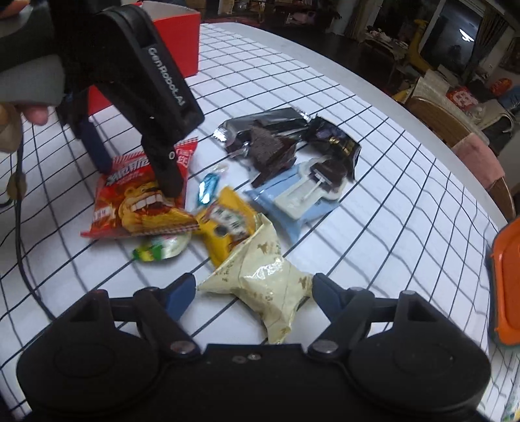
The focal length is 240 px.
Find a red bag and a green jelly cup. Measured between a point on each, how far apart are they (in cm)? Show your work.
Red bag: at (130, 201), depth ≈ 16.3 cm
Green jelly cup: at (159, 250), depth ≈ 17.1 cm
Difference in the image plane ≈ 4.2 cm
Depth difference = 17.1 - 16.3 = 0.8 cm
Distance = sqrt(difference in the image plane^2 + depth difference^2) = sqrt(4.2^2 + 0.8^2) = 4.3 cm
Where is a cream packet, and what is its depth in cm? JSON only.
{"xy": [263, 279], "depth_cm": 14.4}
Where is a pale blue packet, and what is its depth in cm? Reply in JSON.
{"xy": [292, 207], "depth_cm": 19.9}
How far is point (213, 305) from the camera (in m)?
0.172
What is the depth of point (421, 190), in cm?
28.3
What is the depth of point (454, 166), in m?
0.348
